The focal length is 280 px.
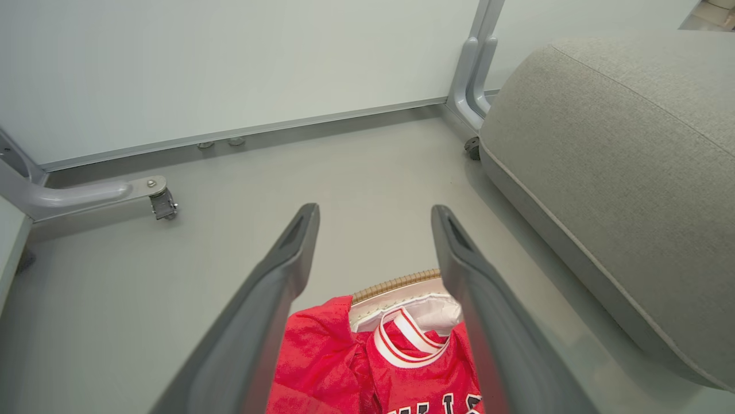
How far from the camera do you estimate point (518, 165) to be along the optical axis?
518mm

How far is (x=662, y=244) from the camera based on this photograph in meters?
0.34

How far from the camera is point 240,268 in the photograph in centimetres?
49.2

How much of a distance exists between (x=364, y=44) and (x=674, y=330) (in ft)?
2.27

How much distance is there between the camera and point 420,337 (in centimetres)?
35.1

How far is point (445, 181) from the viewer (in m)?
0.68

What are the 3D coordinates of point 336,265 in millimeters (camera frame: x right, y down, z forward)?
(-57, 125, 512)

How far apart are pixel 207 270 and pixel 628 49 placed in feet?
2.51

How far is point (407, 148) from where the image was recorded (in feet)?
2.44

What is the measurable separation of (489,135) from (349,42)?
344 mm

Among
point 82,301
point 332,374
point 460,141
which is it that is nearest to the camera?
point 332,374

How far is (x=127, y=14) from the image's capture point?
402 mm

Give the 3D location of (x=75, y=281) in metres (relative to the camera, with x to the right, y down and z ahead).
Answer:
(-0.495, 0.142, 0.448)

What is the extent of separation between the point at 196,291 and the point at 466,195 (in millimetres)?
576

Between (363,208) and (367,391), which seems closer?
(367,391)

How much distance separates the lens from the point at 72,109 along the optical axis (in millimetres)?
456

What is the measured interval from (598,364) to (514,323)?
558mm

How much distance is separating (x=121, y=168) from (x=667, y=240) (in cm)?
97.6

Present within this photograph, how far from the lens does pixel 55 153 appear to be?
0.49 meters

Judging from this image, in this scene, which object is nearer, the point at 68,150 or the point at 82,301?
the point at 82,301

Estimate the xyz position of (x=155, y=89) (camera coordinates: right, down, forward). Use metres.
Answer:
(-0.382, -0.194, 0.492)

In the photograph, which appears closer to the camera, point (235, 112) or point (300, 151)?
point (235, 112)

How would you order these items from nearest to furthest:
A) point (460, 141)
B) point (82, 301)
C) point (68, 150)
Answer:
point (82, 301), point (68, 150), point (460, 141)
